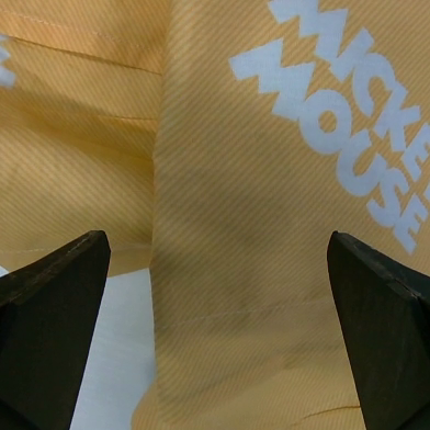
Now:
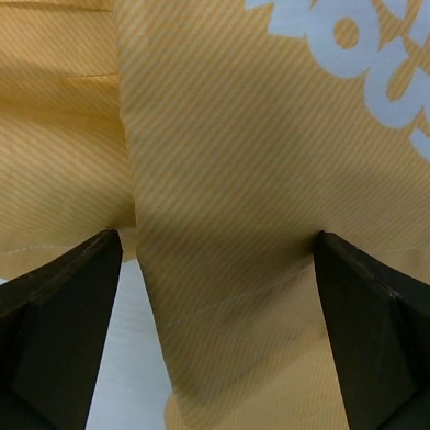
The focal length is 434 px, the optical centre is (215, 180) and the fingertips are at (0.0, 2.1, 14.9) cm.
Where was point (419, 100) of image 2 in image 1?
[377, 177]
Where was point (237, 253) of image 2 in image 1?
[226, 277]
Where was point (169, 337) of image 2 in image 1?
[164, 337]
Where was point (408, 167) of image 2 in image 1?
[365, 227]
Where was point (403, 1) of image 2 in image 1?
[370, 104]
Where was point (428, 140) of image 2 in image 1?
[380, 209]
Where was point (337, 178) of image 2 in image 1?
[311, 228]
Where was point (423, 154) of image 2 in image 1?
[376, 219]
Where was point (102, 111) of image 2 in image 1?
[123, 146]
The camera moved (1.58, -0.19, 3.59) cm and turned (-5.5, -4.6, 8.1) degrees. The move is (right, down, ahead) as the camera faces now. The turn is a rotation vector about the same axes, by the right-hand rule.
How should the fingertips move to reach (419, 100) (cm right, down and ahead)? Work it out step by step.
Same point in image 1: (377, 177)
Lens distortion: too large to triangulate
Depth ≈ 13.7 cm
Right of the camera = (x - centre x) * depth / focal length = (419 - 215) * 13.7 / 434 = 6.4 cm
Down from the camera = (y - centre y) * depth / focal length = (100 - 180) * 13.7 / 434 = -2.5 cm
Offset = (right, down, depth) - fingertips = (6.4, -2.5, 13.7) - (0.0, 2.1, 14.9) = (6.4, -4.6, -1.2) cm
Between the fingers? no
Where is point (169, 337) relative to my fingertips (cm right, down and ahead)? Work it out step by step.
Same point in image 1: (164, 337)
Lens distortion: small
Without the rotation = (164, 337) rotated by (5.5, 4.6, -8.1) degrees = (219, 294)
Disparity in x = 219 - 169 = 50 px
Pixels from centre = 219 - 215 = 4 px
Depth = (focal length * move right - pixels from centre * move ahead) / disparity = (434 * 1.58 - 4 * 3.59) / 50 = (685.72 - 14.36) / 50 = 671.36 / 50 = 13.4 cm
Right of the camera = (x - centre x) * depth / focal length = (169 - 215) * 13.4 / 434 = -1.4 cm
Down from the camera = (y - centre y) * depth / focal length = (337 - 180) * 13.4 / 434 = 4.8 cm
Offset = (right, down, depth) - fingertips = (-1.4, 4.8, 13.4) - (0.0, 2.1, 14.9) = (-1.4, 2.7, -1.5) cm
Between the fingers? maybe
